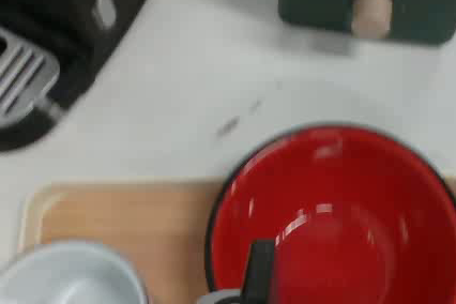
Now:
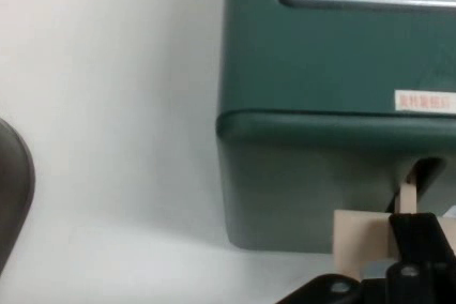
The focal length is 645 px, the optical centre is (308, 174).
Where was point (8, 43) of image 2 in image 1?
out of view
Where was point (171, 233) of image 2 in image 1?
[243, 12]
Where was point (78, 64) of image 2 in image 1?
out of view
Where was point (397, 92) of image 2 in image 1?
out of view
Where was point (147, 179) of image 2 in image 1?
out of view
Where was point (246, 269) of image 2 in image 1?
[289, 38]
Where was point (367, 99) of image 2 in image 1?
out of view
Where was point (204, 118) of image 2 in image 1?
out of view
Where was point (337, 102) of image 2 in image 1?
out of view
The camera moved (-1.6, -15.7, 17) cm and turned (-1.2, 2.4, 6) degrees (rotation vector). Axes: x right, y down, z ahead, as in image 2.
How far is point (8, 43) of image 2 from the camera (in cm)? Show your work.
Match in image 1: out of view, so can't triangulate
Estimated depth ≈ 34.9 cm
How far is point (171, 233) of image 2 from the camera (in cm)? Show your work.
Match in image 1: (243, 12)
Lens distortion: small
With the camera's turn undone = (243, 12) rotated by (1.2, -2.4, -6) degrees = (198, 6)
Shift in y = 6 − 233 = -227 px
Pixels from centre = 6 − 174 = -168 px
Depth = (focal length × move down − pixels from centre × move ahead) / shift = (645 × (-15.7) − (-168) × 17) / (-227) = (-10126.5 − (-2856)) / (-227) = -7270.5 / (-227) = 32.0 cm
